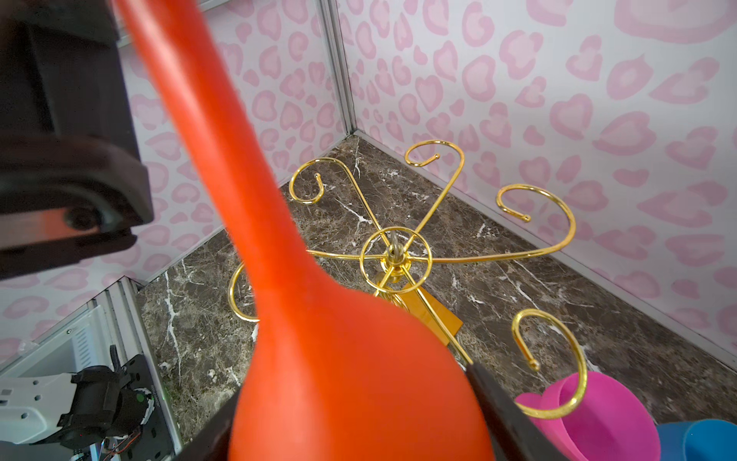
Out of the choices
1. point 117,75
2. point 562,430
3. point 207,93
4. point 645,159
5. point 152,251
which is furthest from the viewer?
point 152,251

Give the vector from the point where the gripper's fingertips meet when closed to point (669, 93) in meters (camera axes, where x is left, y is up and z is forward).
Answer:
(-0.362, 0.206, 0.212)

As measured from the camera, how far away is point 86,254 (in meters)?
0.100

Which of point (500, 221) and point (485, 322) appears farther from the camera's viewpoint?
point (500, 221)

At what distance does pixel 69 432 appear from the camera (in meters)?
0.338

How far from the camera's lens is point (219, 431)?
0.223 feet

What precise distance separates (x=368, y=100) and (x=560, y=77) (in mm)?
475

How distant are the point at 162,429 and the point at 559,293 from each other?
2.430 feet

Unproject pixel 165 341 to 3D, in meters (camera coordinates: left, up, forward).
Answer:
(0.418, -0.213, 0.535)

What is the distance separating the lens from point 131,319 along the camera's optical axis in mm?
570

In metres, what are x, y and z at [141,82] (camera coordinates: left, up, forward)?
(0.423, 0.263, 0.484)

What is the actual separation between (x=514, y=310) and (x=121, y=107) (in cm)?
55.7

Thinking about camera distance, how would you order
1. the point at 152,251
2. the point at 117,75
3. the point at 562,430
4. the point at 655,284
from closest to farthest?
the point at 117,75 → the point at 562,430 → the point at 655,284 → the point at 152,251

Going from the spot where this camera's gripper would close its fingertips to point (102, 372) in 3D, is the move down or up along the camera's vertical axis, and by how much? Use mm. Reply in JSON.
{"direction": "down", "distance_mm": 148}

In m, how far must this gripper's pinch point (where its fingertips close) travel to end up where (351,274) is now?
0.467

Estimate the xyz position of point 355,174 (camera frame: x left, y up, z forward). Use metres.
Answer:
(0.031, 0.151, 0.723)

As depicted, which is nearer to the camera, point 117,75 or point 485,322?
point 117,75

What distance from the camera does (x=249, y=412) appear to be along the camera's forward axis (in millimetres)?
58

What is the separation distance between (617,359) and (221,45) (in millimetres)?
906

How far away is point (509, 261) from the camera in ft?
1.728

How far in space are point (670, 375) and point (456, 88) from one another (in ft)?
1.853

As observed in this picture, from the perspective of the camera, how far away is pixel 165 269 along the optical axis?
69.2 cm

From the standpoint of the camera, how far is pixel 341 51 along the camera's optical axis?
68.0 centimetres

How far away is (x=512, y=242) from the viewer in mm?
548

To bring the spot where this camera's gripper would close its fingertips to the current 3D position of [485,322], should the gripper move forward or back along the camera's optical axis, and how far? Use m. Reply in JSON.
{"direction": "forward", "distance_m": 0.377}

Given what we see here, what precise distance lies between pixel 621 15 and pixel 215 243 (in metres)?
0.813
